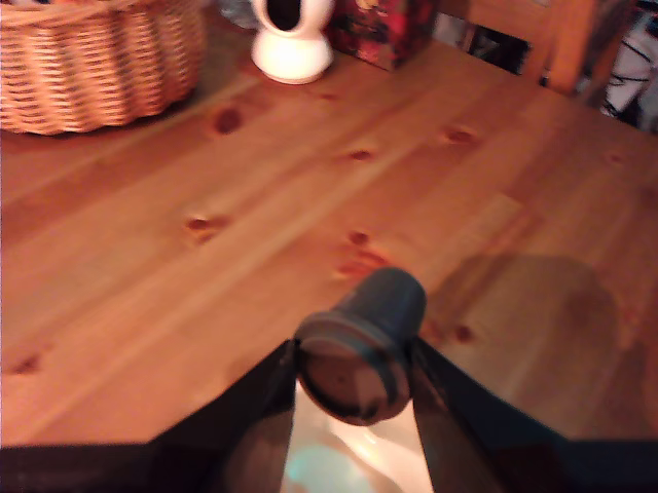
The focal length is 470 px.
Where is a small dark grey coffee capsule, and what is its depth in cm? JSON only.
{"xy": [362, 336], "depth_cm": 11.6}
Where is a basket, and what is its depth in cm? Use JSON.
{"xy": [92, 62], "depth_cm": 36.5}
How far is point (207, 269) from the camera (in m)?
0.339
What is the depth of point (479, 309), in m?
0.333
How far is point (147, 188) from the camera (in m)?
0.387
